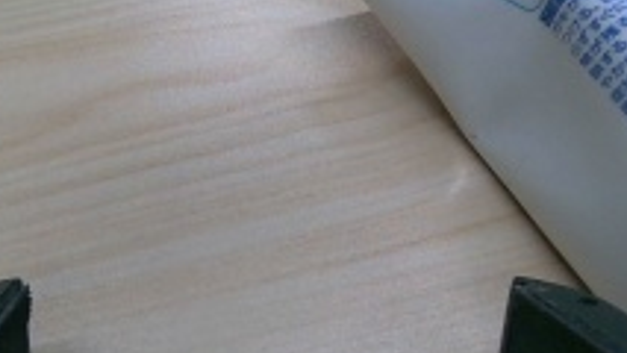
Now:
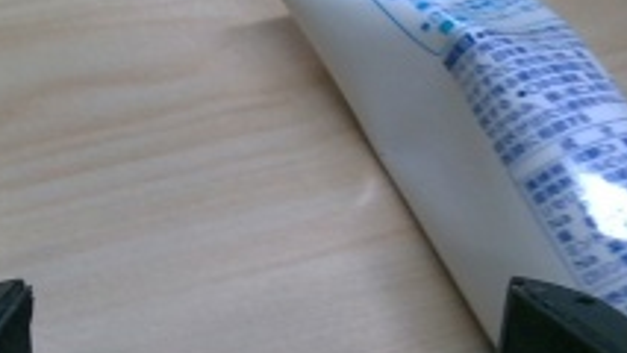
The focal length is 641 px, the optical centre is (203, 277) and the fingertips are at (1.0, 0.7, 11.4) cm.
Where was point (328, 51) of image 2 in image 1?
[405, 31]
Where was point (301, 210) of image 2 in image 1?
[386, 199]
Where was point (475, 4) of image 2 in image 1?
out of view
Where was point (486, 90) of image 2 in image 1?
[595, 35]
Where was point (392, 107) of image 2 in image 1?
[483, 78]
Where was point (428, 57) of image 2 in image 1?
[521, 15]
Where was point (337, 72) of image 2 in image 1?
[415, 53]
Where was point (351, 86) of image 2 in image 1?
[433, 66]
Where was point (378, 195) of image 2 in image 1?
[472, 181]
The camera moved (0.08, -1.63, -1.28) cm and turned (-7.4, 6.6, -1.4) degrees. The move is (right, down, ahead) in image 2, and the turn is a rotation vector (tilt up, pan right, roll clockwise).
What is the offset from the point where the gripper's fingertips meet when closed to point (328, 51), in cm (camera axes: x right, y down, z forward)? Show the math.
In image 1: (405, 31)
Lens distortion: small
Corrected for the turn = (405, 31) rotated by (7.4, -6.6, 1.4) degrees = (343, -56)
Disparity in y = -56 − 51 = -107 px
Pixels from centre = -56 − 277 = -333 px
Depth = (focal length × move down − pixels from centre × move ahead) ÷ disparity = (641 × (-1.63) − (-333) × (-1.28)) ÷ (-107) = (-1044.83 − 426.24) ÷ (-107) = -1471.07 ÷ (-107) = 13.7 cm
Right of the camera = (x − centre x) × depth ÷ focal length = (328 − 203) × 13.7 ÷ 641 = 2.7 cm
Down from the camera = (y − centre y) × depth ÷ focal length = (51 − 277) × 13.7 ÷ 641 = -4.8 cm
Offset = (right, down, depth) − fingertips = (2.7, -4.8, 13.7) − (1.0, 0.7, 11.4) = (1.7, -5.5, 2.3) cm
If I closed now, would that point be between the fingertips? no
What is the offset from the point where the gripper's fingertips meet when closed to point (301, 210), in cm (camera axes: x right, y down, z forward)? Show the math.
In image 1: (386, 199)
Lens distortion: small
Corrected for the turn = (386, 199) rotated by (7.4, -6.6, 1.4) degrees = (314, 120)
Disparity in y = 120 − 210 = -90 px
Pixels from centre = 120 − 277 = -157 px
Depth = (focal length × move down − pixels from centre × move ahead) ÷ disparity = (641 × (-1.63) − (-157) × (-1.28)) ÷ (-90) = (-1044.83 − 200.96) ÷ (-90) = -1245.79 ÷ (-90) = 13.8 cm
Right of the camera = (x − centre x) × depth ÷ focal length = (301 − 203) × 13.8 ÷ 641 = 2.1 cm
Down from the camera = (y − centre y) × depth ÷ focal length = (210 − 277) × 13.8 ÷ 641 = -1.4 cm
Offset = (right, down, depth) − fingertips = (2.1, -1.4, 13.8) − (1.0, 0.7, 11.4) = (1.1, -2.1, 2.4) cm
If I closed now, would that point be between the fingertips? no
